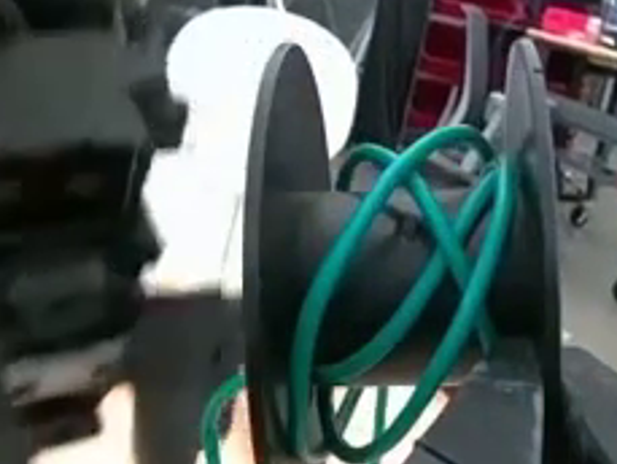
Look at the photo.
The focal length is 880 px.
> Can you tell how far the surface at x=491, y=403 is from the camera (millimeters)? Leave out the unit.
82
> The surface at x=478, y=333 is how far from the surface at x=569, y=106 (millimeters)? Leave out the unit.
3990
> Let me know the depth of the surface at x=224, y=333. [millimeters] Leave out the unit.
245
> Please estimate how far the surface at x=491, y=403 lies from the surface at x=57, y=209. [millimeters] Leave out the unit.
179
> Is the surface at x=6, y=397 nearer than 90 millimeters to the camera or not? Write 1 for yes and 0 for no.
0
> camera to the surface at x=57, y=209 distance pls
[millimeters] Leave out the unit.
241
